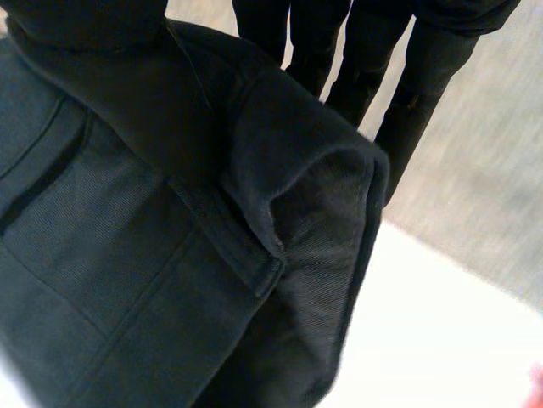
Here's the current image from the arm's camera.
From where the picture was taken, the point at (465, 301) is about 50 cm away.
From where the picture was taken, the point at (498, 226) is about 57 cm away.
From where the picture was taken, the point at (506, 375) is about 35 cm away.
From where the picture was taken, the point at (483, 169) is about 56 cm away.
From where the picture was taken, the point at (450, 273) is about 58 cm away.
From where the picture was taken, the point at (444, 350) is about 35 cm away.
